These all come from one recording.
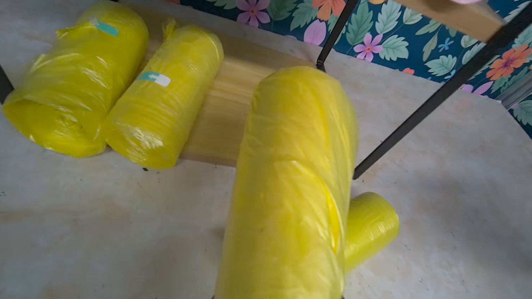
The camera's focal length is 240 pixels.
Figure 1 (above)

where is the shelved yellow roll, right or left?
left
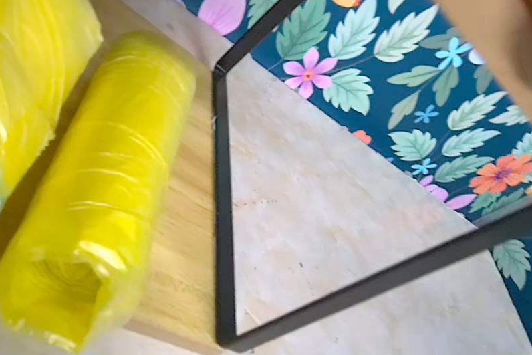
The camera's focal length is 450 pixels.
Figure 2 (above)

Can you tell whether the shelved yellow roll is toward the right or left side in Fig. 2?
left
